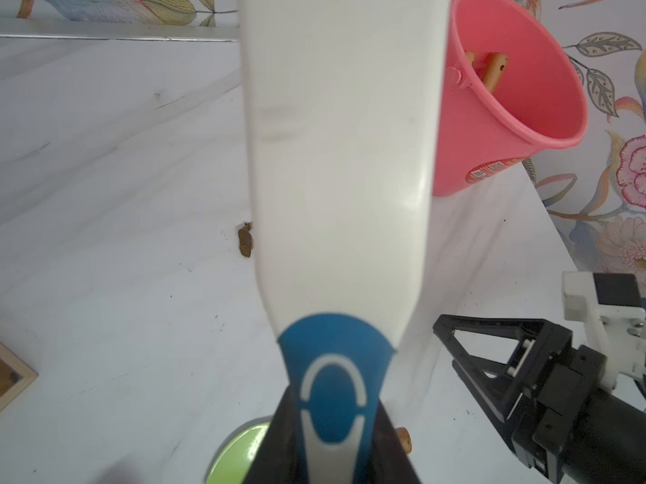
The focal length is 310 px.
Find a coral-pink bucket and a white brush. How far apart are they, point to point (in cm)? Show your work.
Coral-pink bucket: at (528, 106), depth ≈ 42.6 cm
White brush: at (338, 152), depth ≈ 5.2 cm
Difference in the image plane ≈ 31.1 cm
Depth difference = 42.6 - 5.2 = 37.4 cm
Total distance = sqrt(difference in the image plane^2 + depth difference^2) = sqrt(31.1^2 + 37.4^2) = 48.6 cm
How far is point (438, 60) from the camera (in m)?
0.05
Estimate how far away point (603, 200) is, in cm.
56.5
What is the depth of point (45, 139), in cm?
30.3
